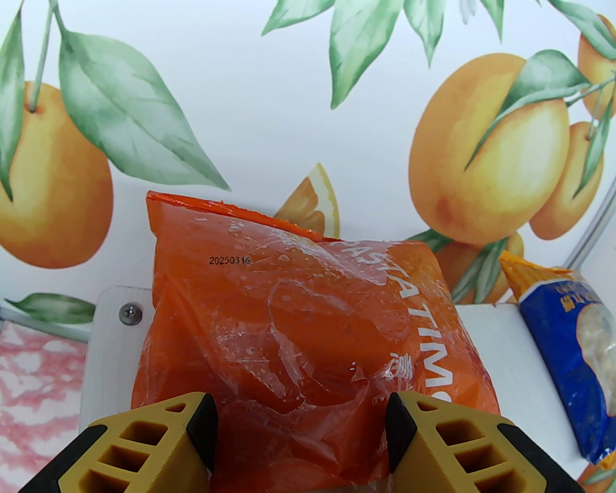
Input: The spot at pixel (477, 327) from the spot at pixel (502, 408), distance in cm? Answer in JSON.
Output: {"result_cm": 7.7}
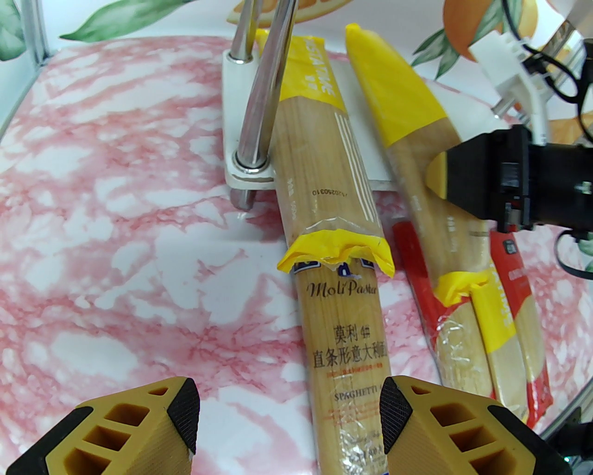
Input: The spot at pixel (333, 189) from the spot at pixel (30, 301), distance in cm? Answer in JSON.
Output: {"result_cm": 28.7}
